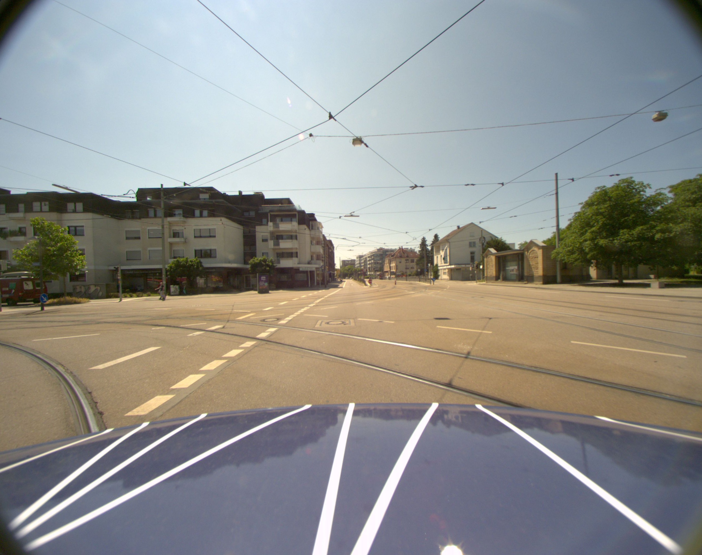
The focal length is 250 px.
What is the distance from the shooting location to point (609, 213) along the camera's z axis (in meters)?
21.7

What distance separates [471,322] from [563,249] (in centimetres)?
2444

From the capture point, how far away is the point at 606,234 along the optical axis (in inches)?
841

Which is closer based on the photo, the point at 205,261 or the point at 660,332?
the point at 660,332

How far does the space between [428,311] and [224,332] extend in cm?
841

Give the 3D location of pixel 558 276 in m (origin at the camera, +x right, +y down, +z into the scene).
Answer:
(23.58, -0.49, 28.26)

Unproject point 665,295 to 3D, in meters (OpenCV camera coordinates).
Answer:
(19.89, 0.99, 15.66)

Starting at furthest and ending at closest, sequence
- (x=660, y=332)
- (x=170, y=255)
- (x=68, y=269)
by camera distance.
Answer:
(x=170, y=255) > (x=68, y=269) > (x=660, y=332)

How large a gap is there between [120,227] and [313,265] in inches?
1028

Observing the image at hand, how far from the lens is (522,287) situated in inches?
1152

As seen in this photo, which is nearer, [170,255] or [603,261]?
[603,261]

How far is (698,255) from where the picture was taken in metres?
21.2

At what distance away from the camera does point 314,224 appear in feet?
147

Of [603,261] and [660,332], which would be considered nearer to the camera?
[660,332]

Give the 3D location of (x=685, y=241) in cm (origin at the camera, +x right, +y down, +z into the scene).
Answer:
(2670, -311, 1975)

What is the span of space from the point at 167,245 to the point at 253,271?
11.5 meters

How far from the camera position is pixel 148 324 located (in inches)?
392

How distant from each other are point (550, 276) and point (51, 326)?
39.6 m

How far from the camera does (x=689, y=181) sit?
93.5 ft

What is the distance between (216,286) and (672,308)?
39881 millimetres

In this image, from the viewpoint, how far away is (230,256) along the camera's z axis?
1370 inches

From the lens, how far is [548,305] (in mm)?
12828

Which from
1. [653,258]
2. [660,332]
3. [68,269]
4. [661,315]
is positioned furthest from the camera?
[68,269]
